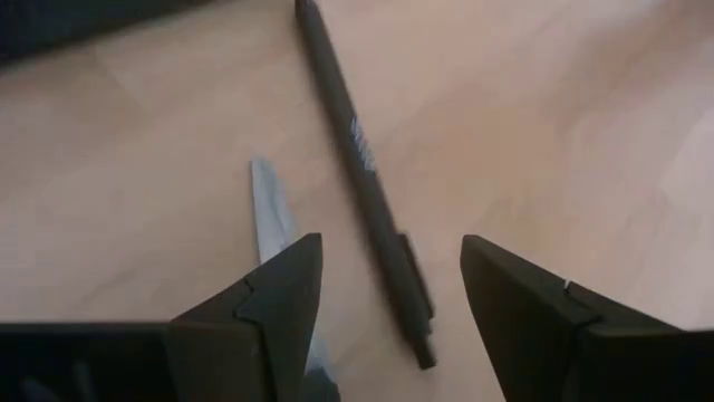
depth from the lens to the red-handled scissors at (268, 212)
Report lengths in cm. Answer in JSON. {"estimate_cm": 11.2}
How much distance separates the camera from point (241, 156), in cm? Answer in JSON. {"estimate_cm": 12.0}
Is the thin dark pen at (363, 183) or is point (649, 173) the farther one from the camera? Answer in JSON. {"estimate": "point (649, 173)"}
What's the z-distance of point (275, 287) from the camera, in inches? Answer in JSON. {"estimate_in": 2.7}
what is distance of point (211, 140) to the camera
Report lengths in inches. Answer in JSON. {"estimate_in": 4.7}
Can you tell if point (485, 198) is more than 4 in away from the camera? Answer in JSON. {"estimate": true}
